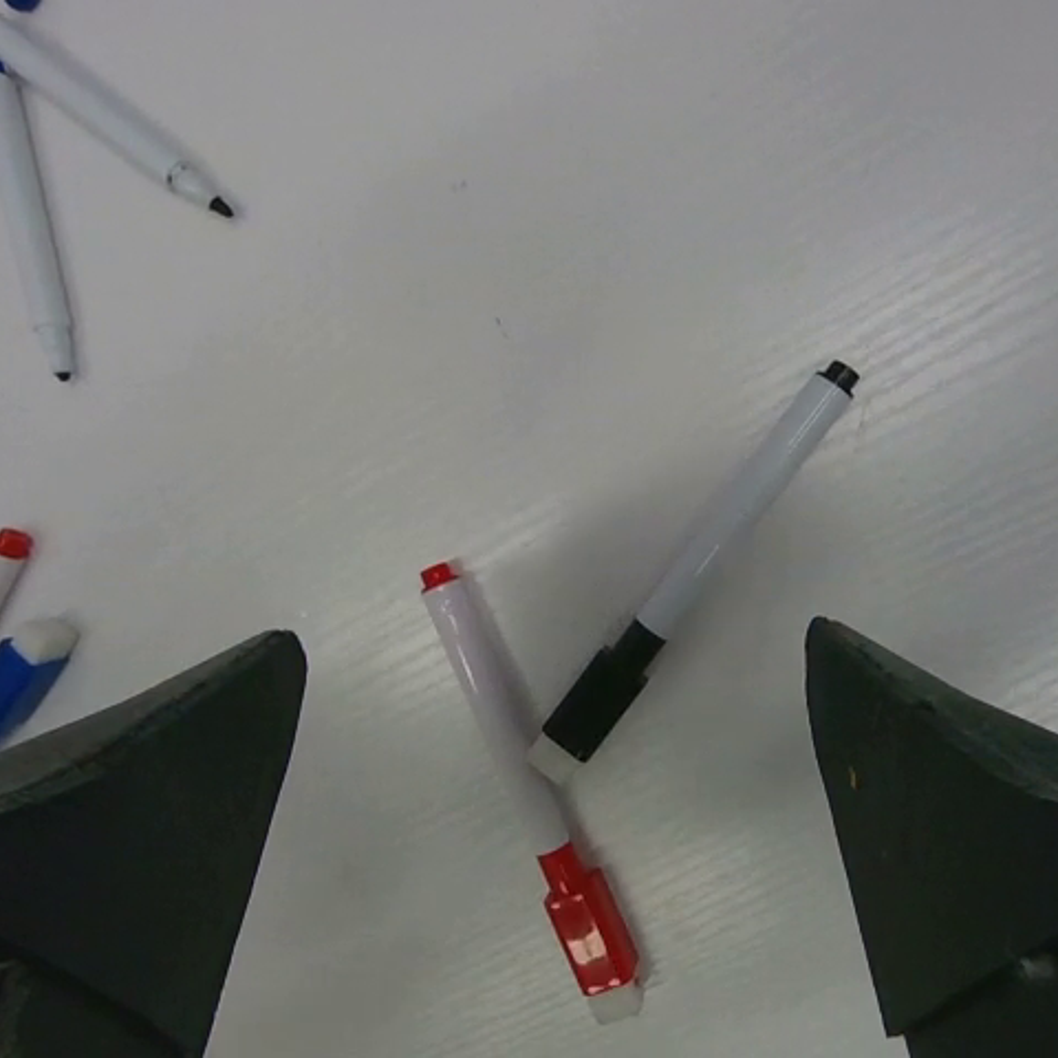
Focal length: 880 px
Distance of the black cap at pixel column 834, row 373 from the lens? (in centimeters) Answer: 18.6 cm.
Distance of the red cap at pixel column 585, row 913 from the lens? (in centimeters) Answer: 19.6 cm.
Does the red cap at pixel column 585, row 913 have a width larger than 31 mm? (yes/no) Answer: No.
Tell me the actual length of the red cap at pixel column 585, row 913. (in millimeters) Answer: 33 mm.
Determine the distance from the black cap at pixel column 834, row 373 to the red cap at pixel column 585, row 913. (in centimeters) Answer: 13.2 cm.
